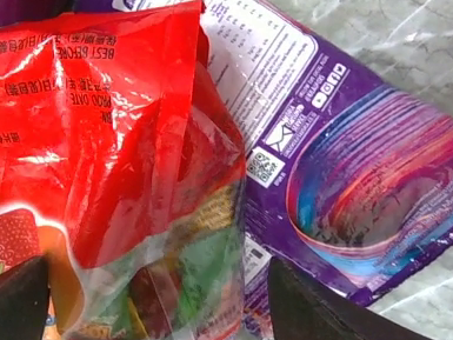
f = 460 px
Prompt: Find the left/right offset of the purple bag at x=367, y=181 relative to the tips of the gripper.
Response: 7.4 cm right

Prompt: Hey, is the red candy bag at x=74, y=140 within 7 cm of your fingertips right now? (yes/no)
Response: Yes

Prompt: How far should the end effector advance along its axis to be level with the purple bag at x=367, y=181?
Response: About 3.2 cm

